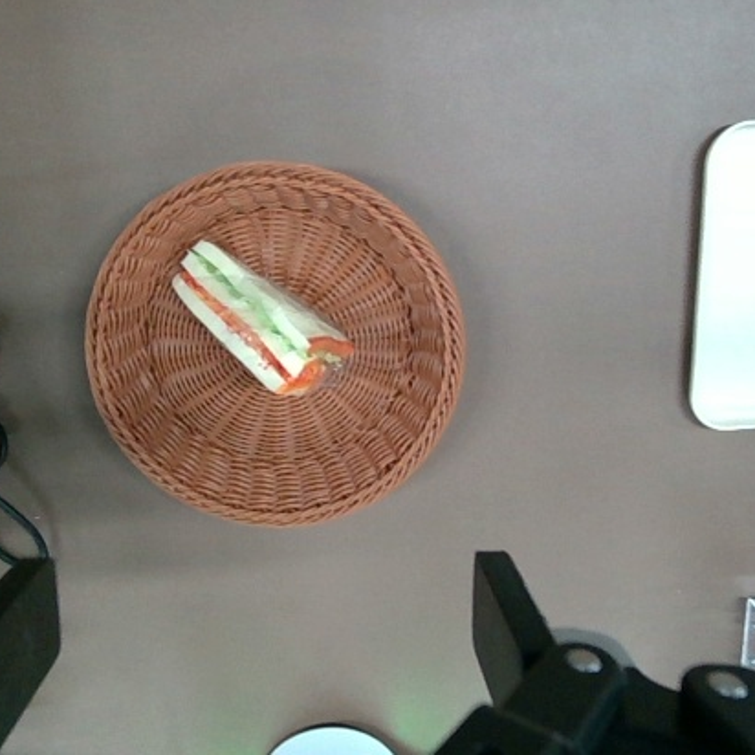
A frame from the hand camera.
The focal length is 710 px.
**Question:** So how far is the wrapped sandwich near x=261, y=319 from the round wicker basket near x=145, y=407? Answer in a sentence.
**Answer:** The straight-line distance between the wrapped sandwich near x=261, y=319 and the round wicker basket near x=145, y=407 is 14.9 cm.

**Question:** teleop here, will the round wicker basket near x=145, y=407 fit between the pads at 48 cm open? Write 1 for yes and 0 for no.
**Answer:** 1

